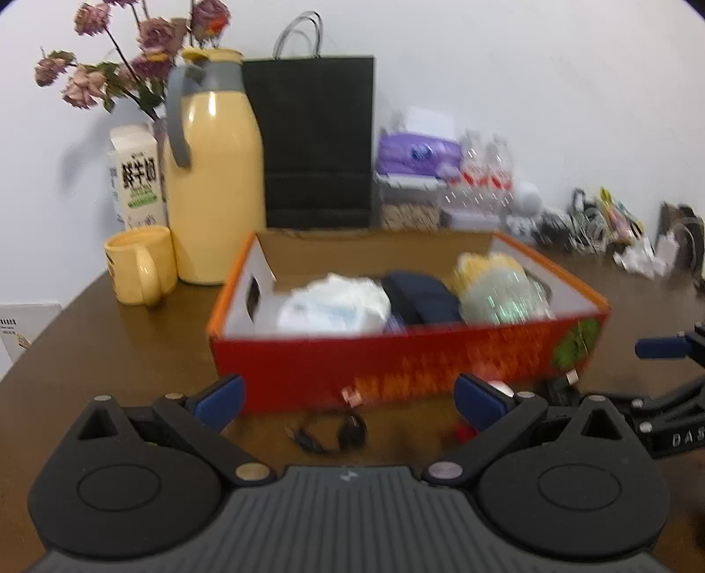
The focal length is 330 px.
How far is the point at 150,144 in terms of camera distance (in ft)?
1.336

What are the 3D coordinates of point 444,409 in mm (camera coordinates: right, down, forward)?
(70, 85, 228)

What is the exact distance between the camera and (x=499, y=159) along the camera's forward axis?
1.969 feet

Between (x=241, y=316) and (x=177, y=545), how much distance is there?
0.722 feet

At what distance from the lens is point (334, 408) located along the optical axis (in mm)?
221

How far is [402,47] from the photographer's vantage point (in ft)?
1.662

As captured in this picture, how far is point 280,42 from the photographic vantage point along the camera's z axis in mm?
478

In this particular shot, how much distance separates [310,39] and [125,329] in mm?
580

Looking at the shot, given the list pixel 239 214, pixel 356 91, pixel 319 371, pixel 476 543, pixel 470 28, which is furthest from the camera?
pixel 470 28

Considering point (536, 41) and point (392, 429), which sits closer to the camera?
point (392, 429)

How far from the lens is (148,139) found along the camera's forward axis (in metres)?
0.407

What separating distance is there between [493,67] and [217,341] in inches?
28.84

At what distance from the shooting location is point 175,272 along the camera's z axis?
403mm

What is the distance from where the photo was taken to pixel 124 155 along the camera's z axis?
1.236 feet

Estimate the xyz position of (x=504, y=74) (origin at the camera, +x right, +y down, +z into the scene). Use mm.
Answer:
(336, -481, 541)

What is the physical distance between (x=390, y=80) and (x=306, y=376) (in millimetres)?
584

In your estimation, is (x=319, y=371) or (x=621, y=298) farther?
(x=621, y=298)

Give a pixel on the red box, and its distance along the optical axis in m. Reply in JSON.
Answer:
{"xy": [397, 366], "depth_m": 0.209}
